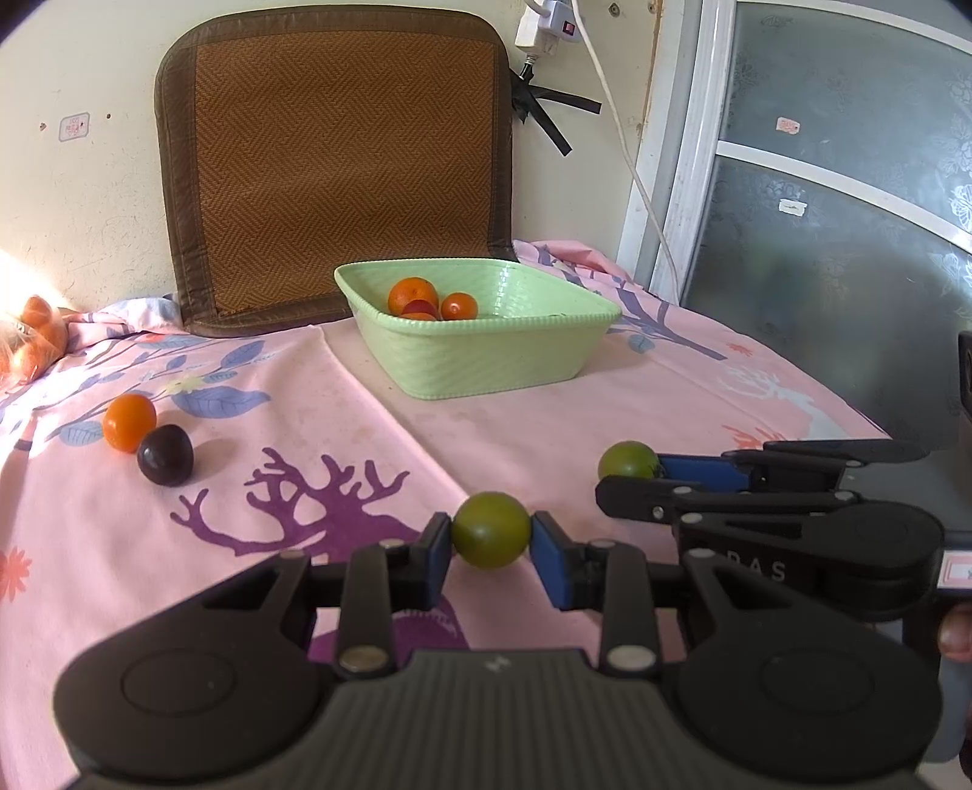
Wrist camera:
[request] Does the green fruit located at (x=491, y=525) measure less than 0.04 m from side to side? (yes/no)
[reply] Yes
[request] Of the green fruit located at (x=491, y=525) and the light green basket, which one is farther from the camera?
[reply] The light green basket
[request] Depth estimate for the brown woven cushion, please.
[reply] 0.359 m
